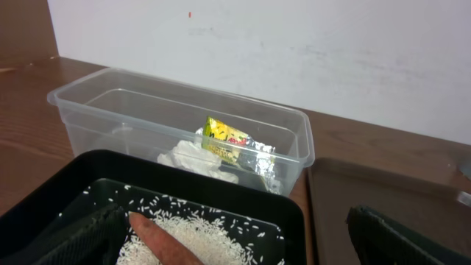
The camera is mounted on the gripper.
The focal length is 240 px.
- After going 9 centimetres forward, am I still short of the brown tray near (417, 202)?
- Yes
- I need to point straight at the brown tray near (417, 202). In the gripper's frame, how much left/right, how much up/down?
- 28.4 centimetres to the right, 19.0 centimetres down
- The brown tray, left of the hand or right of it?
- Right
